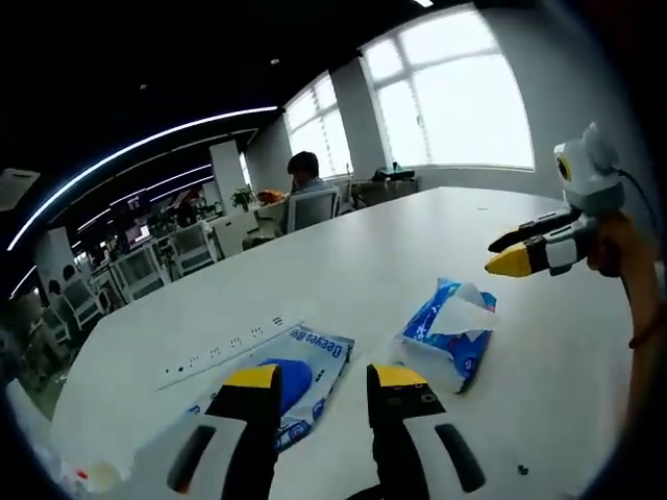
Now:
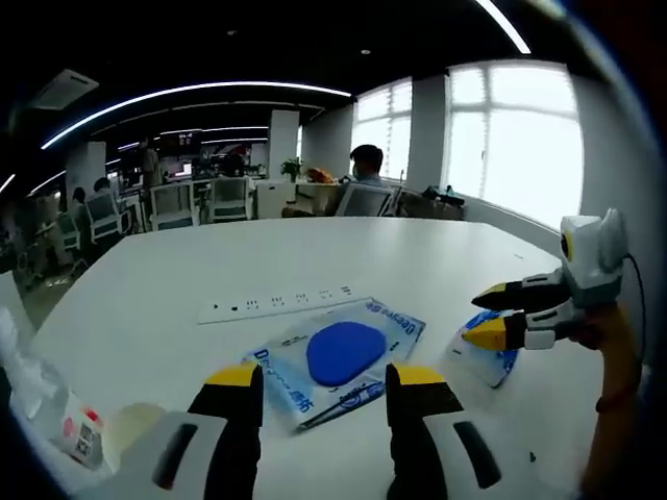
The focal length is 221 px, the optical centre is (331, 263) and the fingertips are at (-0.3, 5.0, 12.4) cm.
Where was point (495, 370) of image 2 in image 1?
[451, 375]
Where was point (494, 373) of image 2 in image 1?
[452, 378]
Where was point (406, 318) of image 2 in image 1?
[331, 339]
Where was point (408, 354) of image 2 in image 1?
[334, 383]
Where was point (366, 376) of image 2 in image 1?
[288, 416]
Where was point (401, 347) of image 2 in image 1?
[328, 375]
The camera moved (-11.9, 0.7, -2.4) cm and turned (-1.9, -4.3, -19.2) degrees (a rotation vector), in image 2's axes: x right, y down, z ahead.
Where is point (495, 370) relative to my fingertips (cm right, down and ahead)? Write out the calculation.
Match in image 1: (451, 375)
Lens distortion: too large to triangulate
Depth ≈ 19.9 cm
Right of the camera ≈ 21.1 cm
Down from the camera ≈ 13.7 cm
Offset = (right, down, depth) - fingertips = (21.1, 13.7, 19.9) - (-0.3, 5.0, 12.4) = (21.4, 8.7, 7.5) cm
Would closing now pinch that exact spot? no
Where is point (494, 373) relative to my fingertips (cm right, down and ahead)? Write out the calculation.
Match in image 1: (452, 378)
Lens distortion: too large to triangulate
Depth ≈ 20.0 cm
Right of the camera ≈ 21.2 cm
Down from the camera ≈ 14.3 cm
Offset = (right, down, depth) - fingertips = (21.2, 14.3, 20.0) - (-0.3, 5.0, 12.4) = (21.5, 9.3, 7.6) cm
Would closing now pinch that exact spot? no
